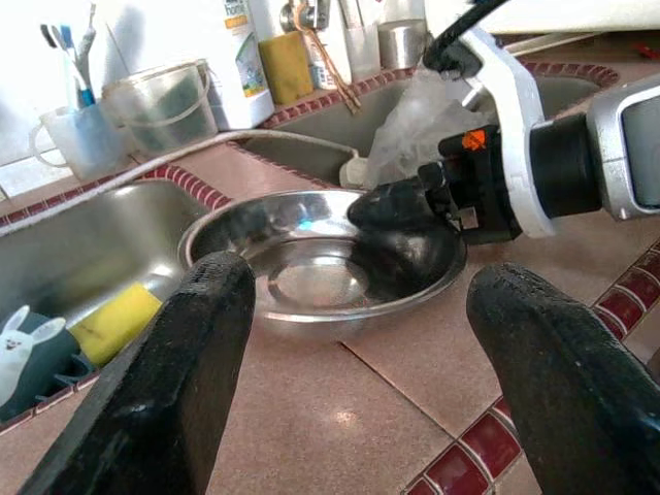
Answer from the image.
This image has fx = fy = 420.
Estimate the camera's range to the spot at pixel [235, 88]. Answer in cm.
53.0cm.
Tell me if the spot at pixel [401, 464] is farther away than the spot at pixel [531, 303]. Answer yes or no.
Yes.
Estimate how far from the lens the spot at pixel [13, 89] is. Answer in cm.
47.7cm.
